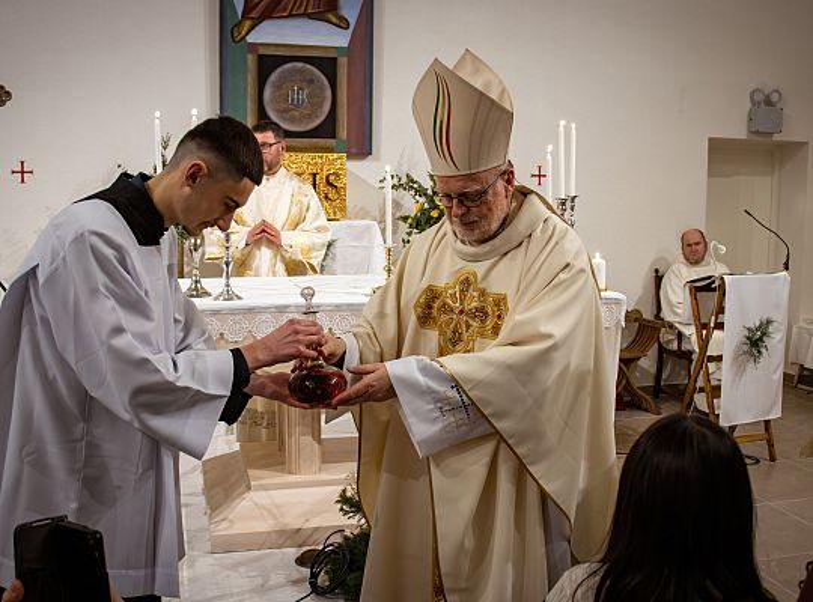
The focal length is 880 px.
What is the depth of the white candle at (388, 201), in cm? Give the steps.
Edge pixels: (388, 164), (388, 248)
Real size parallel to the image plane ≈ 36.2 cm
Apparent size = 248 − 164 = 84 px
Depth = focal length × real size / apparent size = 880 × 36.2 / 84 = 379.2 cm
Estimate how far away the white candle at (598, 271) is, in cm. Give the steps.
Edge pixels: (595, 252), (605, 290)
Real size parallel to the image plane ≈ 20.5 cm
Apparent size = √((605 − 595)² + (290 − 252)²) = 39 px
Depth = focal length × real size / apparent size = 880 × 20.5 / 39 = 462.6 cm
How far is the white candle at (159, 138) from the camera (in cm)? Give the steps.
Edge pixels: (158, 110), (158, 172)
Real size parallel to the image plane ≈ 29.1 cm
Apparent size = 172 − 110 = 62 px
Depth = focal length × real size / apparent size = 880 × 29.1 / 62 = 413.0 cm
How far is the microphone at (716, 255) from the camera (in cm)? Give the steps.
Edge pixels: (716, 240), (719, 274)
Real size parallel to the image plane ≈ 25.4 cm
Apparent size = √((719 − 716)² + (274 − 240)²) = 34 px
Depth = focal length × real size / apparent size = 880 × 25.4 / 34 = 657.4 cm
